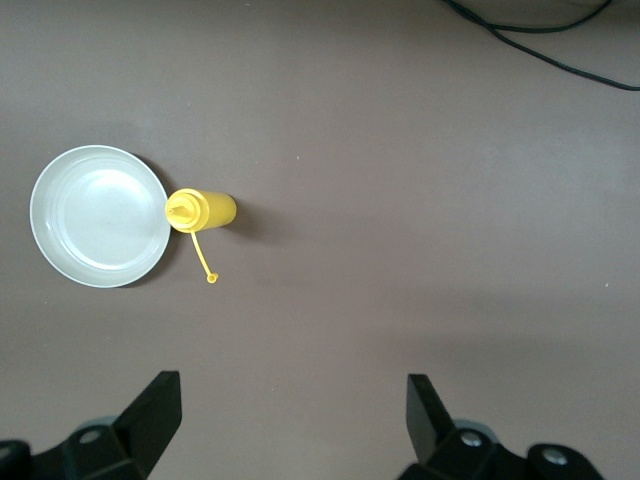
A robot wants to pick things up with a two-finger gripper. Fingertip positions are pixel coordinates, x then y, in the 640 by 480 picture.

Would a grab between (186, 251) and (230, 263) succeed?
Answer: No

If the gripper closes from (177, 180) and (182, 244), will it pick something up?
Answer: Yes

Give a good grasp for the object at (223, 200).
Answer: [[182, 258], [192, 175]]

